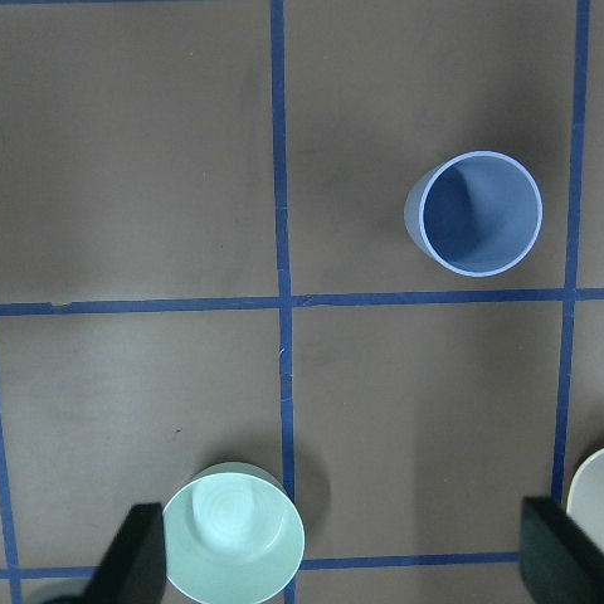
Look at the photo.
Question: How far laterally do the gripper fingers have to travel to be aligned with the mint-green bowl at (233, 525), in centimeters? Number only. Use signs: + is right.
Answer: -7

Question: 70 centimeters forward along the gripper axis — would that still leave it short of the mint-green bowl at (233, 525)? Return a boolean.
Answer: False

